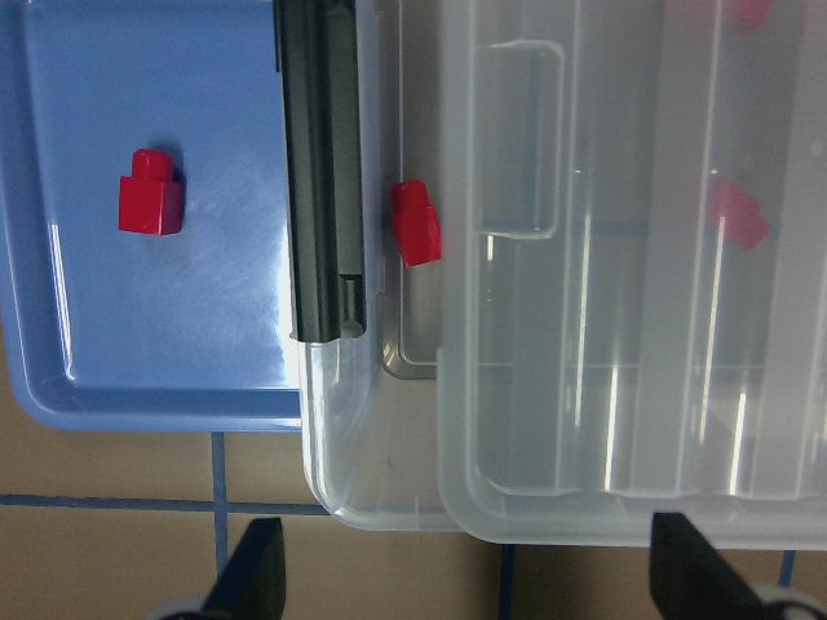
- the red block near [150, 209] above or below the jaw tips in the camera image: above
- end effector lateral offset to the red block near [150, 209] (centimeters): left 19.9
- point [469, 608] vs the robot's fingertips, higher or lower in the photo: lower
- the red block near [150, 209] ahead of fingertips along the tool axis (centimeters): 26.7
